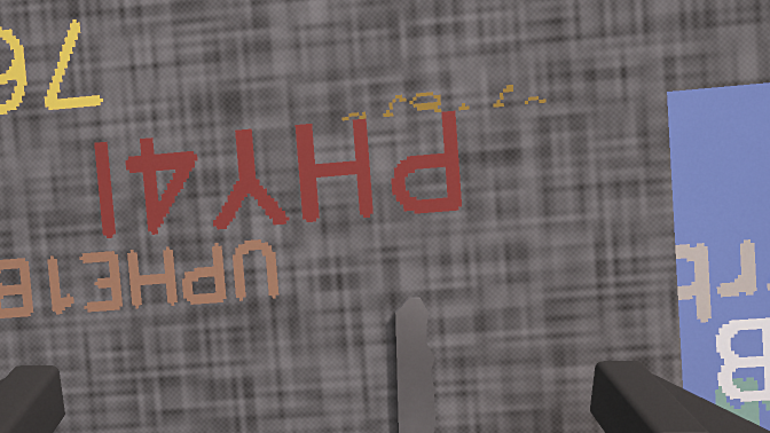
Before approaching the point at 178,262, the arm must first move 1.2 in left and 0.5 in up.
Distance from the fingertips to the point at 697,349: 3.2 in.
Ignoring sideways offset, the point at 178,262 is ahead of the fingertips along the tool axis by 1.3 in.
